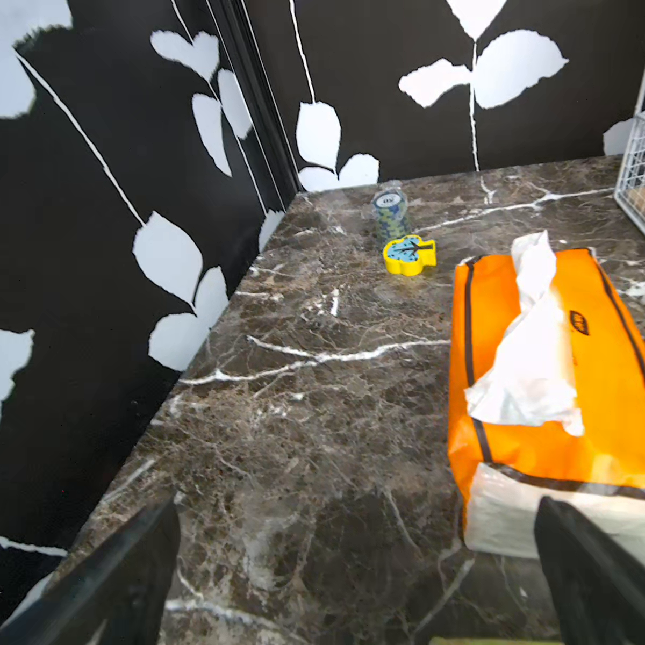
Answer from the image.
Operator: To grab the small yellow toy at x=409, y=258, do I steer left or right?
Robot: Right
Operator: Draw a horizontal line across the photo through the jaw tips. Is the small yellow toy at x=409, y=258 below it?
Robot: No
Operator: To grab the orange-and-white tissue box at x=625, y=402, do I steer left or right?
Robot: Right
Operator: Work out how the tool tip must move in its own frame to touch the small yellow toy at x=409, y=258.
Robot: Right 2.0 inches, down 1.3 inches, forward 11.5 inches
